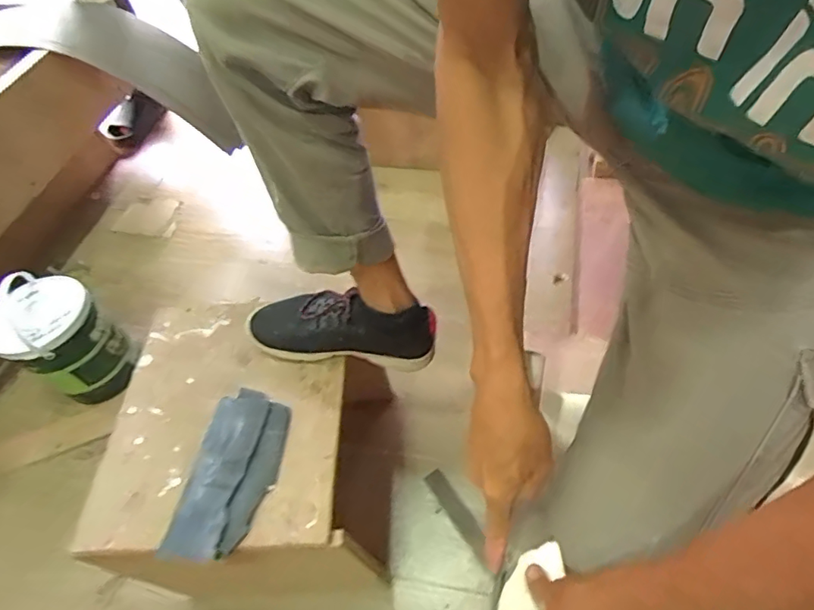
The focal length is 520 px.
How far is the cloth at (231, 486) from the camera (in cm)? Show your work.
Opposite edges: (265, 395), (197, 562)
True size ≈ 22.0 cm
Size in the image = √((265 - 197)² + (562 - 395)²) = 180 px
Distance = focal length × true size / size in the image = 520 × 22.0 / 180 = 63.6 cm
